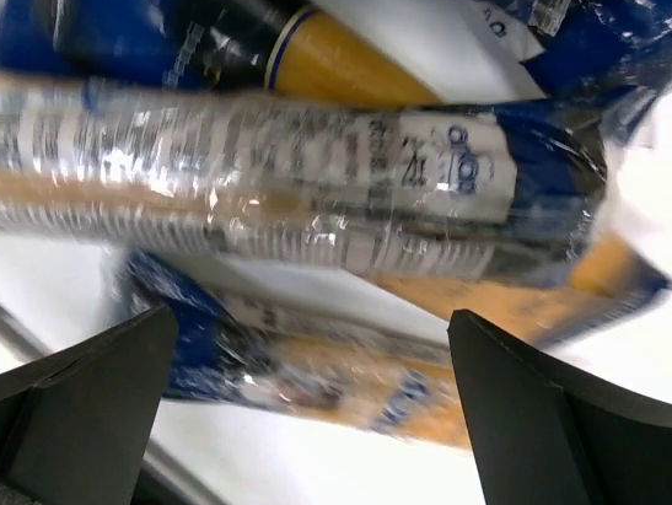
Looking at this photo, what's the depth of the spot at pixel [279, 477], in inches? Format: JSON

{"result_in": 13.5}

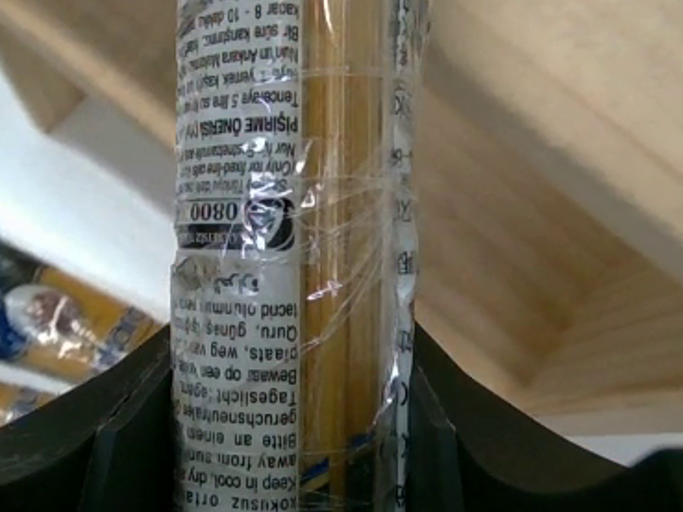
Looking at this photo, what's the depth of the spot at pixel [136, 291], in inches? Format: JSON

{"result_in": 22.0}

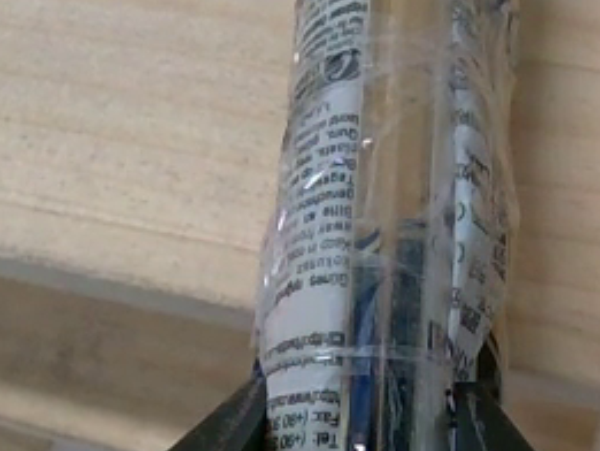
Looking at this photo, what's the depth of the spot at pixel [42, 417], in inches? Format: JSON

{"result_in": 17.1}

